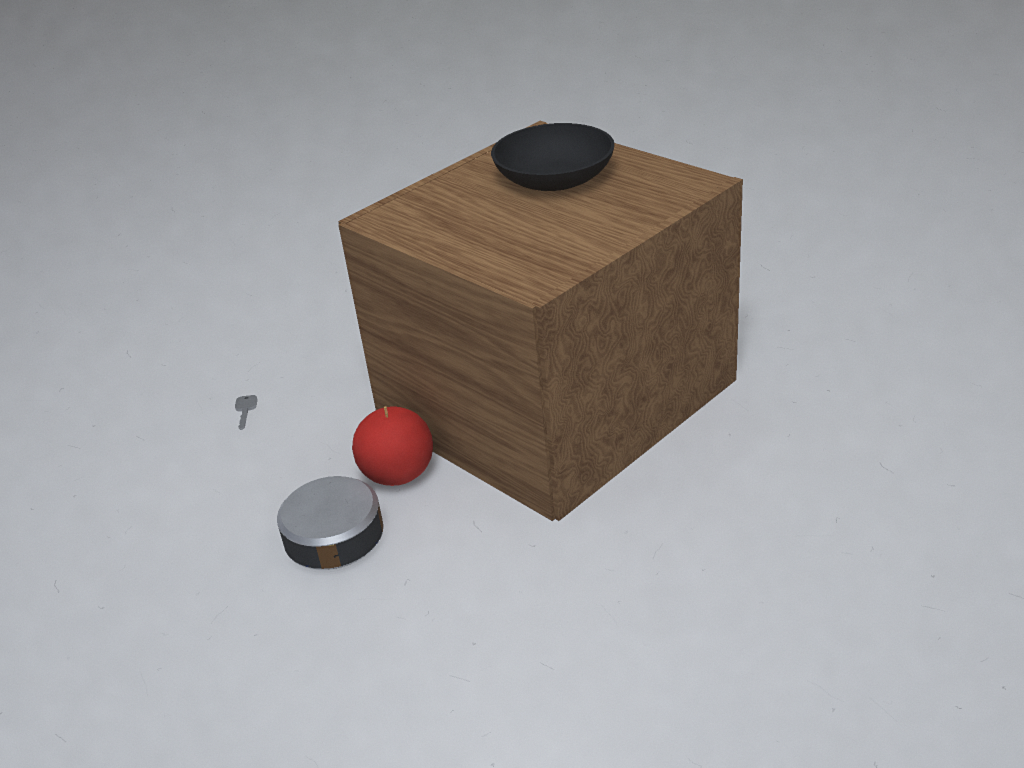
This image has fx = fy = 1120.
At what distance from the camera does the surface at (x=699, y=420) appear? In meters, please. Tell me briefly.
I'd say 1.034 meters.

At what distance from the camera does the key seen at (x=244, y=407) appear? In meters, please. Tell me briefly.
I'd say 1.111 meters.

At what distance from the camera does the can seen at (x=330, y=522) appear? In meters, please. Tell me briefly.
I'd say 0.913 meters.

